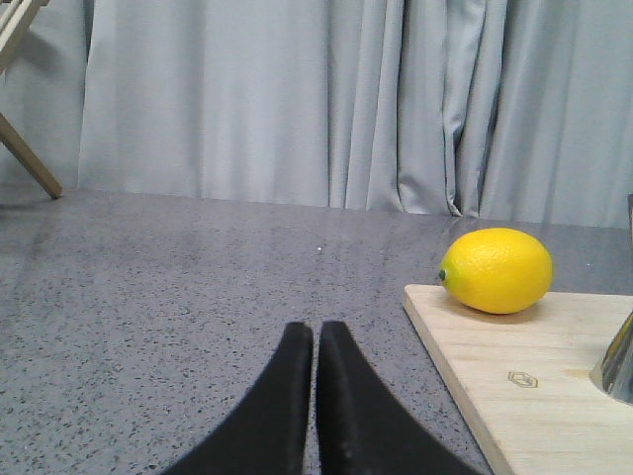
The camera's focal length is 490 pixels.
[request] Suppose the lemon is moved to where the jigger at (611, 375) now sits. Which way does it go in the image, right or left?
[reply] right
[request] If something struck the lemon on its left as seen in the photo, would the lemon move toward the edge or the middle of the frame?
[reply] the edge
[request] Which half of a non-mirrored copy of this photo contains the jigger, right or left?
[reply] right
